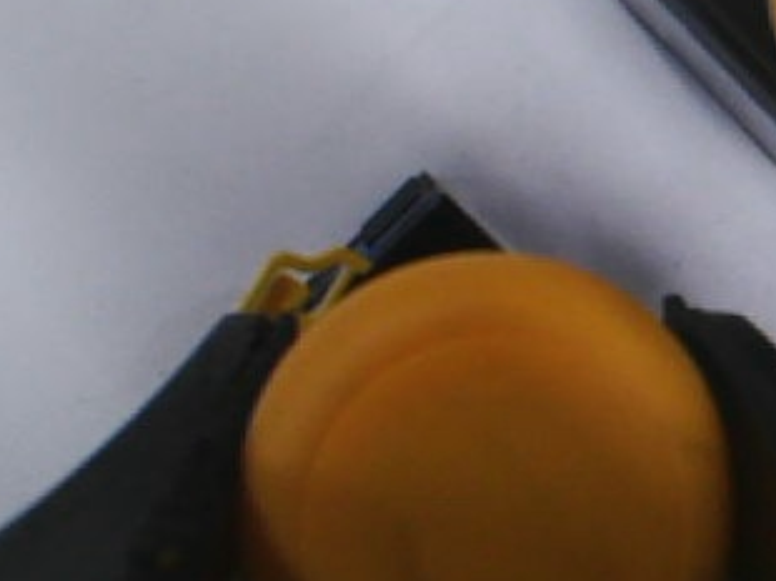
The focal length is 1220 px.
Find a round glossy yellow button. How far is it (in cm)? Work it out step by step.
Pixel: (484, 502)
Edges: (246, 509), (729, 509)
Apparent size = 729 - 246 = 483 px
Actual size ~ 3.7 cm
Distance from the camera = focal length * actual size / apparent size = 1220 * 3.7 / 483 = 9.3 cm
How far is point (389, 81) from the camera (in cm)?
16.3
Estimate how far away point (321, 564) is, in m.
0.091
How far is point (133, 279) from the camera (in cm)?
16.4
